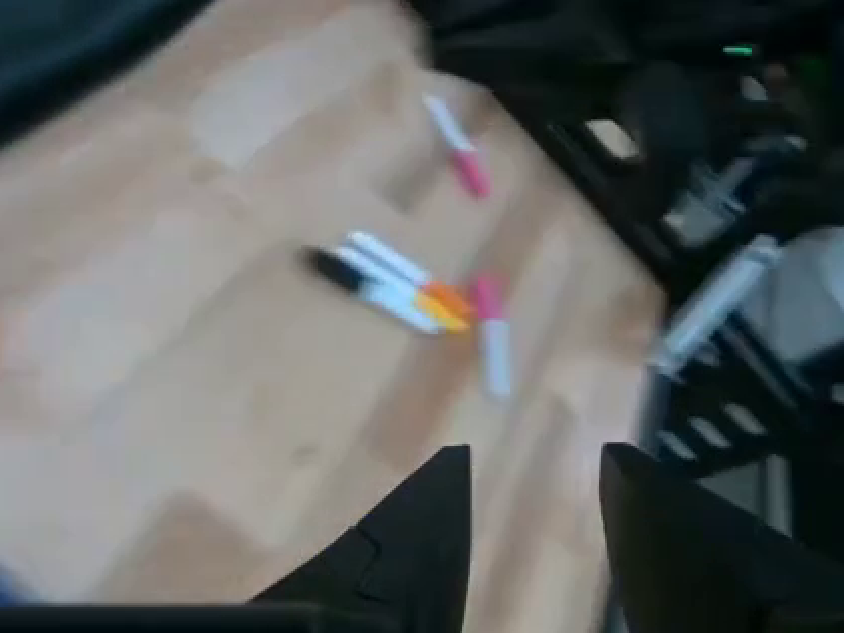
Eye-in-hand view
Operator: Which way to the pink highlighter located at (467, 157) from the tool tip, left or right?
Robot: left
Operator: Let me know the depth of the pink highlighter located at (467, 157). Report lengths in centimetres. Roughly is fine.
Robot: 49 cm
